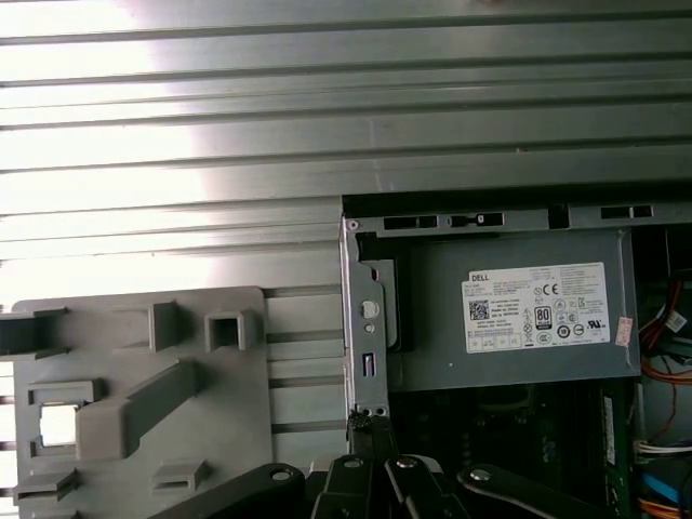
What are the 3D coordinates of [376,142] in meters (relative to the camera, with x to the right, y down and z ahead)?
(0.027, -0.111, 0.386)

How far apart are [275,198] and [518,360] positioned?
0.812 feet

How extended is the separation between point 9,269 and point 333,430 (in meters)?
0.322

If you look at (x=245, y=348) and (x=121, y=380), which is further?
(x=121, y=380)

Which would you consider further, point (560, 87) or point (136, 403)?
point (560, 87)

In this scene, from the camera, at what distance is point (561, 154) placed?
0.389 metres

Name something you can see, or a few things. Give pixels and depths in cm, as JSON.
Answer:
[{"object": "cpu", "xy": [54, 425], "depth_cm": 35.2}]

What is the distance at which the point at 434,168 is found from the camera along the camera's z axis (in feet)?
1.268

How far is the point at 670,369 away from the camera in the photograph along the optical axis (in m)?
0.344

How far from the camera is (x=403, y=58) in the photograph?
1.277 feet

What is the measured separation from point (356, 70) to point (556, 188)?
9.51 inches

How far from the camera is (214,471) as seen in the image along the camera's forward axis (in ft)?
1.205

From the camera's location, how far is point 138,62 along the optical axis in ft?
1.260

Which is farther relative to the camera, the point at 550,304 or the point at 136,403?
the point at 136,403

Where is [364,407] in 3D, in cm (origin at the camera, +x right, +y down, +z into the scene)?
(0.9, 6.9, 20.6)

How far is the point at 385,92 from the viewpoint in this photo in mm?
388

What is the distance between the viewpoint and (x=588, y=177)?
388 millimetres

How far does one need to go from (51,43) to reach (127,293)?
23.8cm
